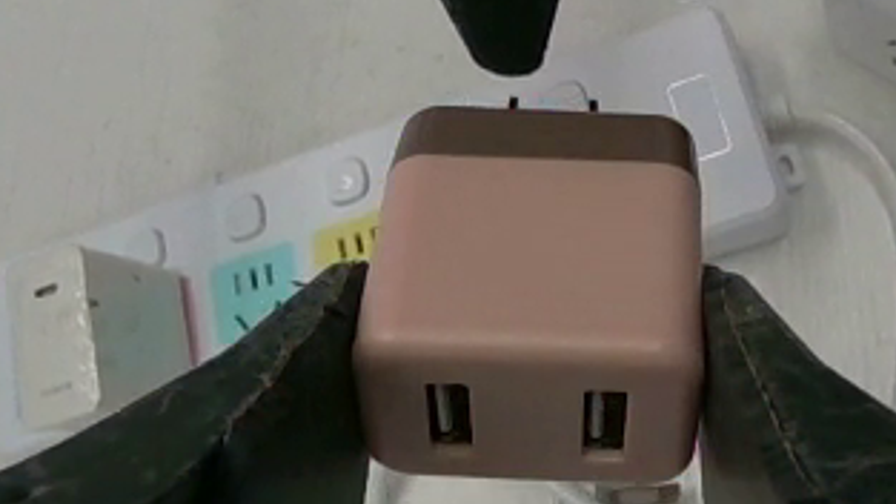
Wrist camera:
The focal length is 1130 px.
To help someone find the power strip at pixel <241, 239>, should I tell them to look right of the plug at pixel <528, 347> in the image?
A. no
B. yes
A

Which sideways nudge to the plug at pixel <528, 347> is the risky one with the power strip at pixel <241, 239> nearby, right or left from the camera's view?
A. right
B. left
B

